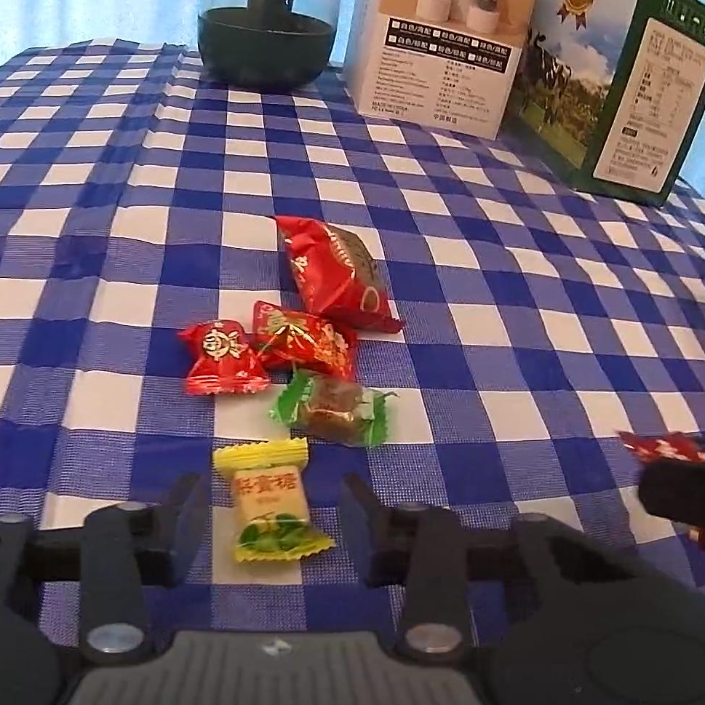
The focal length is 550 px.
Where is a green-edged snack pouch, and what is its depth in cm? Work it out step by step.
Location: (327, 407)
Edges: (280, 394), (386, 423)
Apparent size = √((386 - 280)² + (423 - 394)²) = 110 px
Actual size ≈ 4.1 cm
Distance from the camera = focal length · actual size / apparent size = 550 · 4.1 / 110 = 20.5 cm
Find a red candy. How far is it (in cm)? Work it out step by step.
Location: (226, 364)
Edges: (218, 320), (228, 392)
Apparent size = √((228 - 218)² + (392 - 320)²) = 73 px
Actual size ≈ 2.8 cm
Distance from the camera = focal length · actual size / apparent size = 550 · 2.8 / 73 = 21.1 cm
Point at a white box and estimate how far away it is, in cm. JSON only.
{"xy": [444, 0], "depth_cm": 35.8}
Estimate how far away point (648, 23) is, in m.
0.283
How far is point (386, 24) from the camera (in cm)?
37.8
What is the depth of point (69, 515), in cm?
16.3
